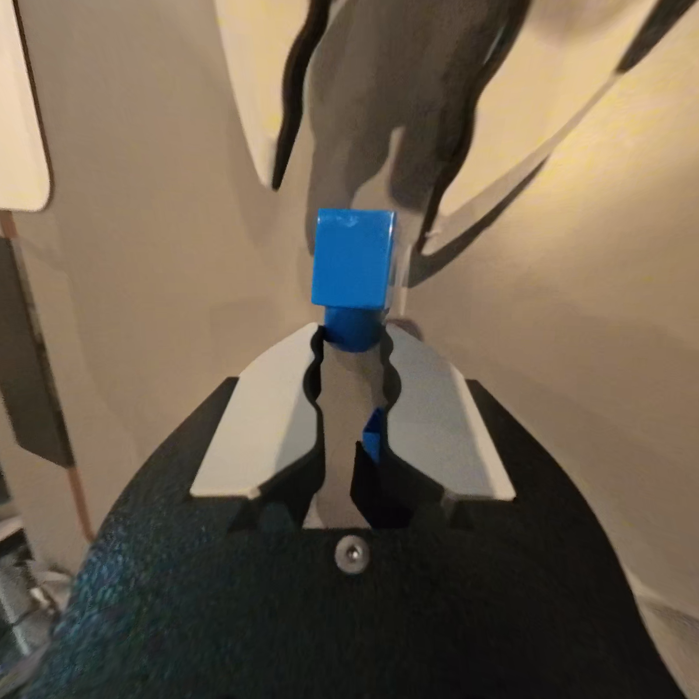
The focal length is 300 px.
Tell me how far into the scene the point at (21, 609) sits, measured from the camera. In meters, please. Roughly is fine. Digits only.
3.02
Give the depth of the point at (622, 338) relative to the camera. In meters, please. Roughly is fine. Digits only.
0.13
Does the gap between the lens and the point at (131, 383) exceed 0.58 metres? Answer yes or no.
no
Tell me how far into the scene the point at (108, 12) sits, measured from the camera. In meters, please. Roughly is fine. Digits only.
0.17
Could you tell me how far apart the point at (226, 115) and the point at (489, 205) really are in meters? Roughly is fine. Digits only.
0.16
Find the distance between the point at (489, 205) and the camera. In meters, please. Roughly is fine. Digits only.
0.09
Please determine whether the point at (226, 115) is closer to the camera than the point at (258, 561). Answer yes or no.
no
